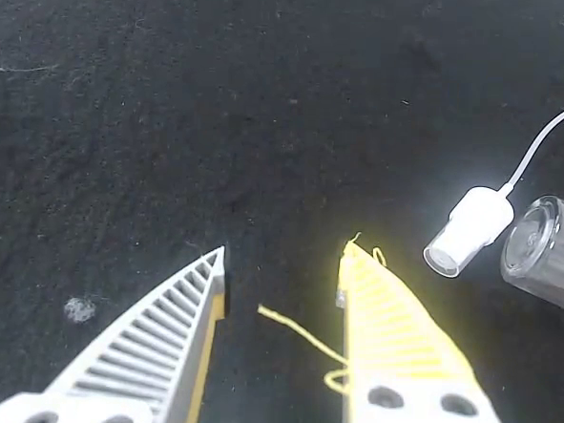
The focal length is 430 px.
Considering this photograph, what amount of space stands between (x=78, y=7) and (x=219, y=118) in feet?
0.411

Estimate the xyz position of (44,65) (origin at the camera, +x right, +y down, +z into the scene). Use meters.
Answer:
(-0.132, -0.081, 0.239)

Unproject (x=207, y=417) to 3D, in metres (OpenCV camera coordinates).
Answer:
(-0.027, 0.075, 0.162)

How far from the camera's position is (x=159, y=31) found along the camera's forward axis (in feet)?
0.858

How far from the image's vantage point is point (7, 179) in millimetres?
203

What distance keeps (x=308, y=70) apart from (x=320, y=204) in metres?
0.092

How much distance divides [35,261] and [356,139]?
0.163 metres

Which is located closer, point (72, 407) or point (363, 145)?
point (72, 407)

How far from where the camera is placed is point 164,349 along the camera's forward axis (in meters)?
0.093

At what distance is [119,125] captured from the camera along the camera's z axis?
0.732 feet

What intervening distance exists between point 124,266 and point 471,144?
18.8 centimetres

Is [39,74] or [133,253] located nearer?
[133,253]

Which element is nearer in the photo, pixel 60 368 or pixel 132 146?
pixel 60 368

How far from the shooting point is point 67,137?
0.711 ft

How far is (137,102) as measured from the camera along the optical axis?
9.12 inches

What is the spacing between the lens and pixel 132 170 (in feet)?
0.690

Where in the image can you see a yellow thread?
(310,338)

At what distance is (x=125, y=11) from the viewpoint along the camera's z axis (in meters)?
0.267
